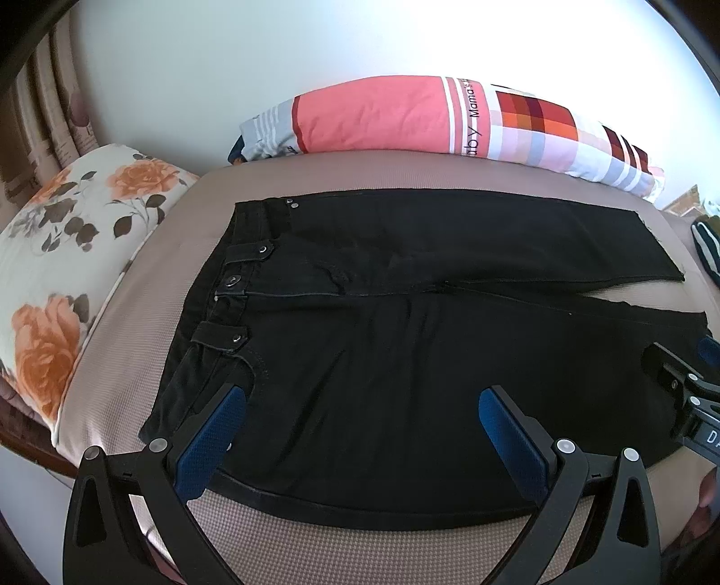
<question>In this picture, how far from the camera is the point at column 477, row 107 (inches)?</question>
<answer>14.3 in</answer>
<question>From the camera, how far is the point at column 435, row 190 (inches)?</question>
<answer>14.3 in</answer>
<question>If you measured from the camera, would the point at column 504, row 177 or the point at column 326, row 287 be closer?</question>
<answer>the point at column 326, row 287</answer>
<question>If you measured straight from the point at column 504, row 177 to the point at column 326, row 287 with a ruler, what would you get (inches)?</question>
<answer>15.0 in</answer>
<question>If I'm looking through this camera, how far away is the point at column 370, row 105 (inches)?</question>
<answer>16.1 in</answer>
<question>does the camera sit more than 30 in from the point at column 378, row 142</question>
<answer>no</answer>
